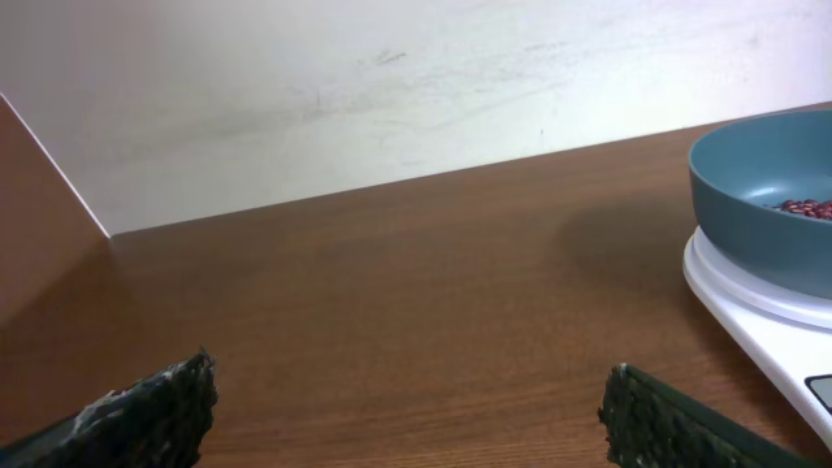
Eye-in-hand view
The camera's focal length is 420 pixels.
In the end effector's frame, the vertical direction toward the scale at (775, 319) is down.
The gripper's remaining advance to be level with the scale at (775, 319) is 14 centimetres.
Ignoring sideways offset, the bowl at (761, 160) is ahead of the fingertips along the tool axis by 25 centimetres.
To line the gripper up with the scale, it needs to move 22 centimetres right.
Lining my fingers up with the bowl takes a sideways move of 27 centimetres right.
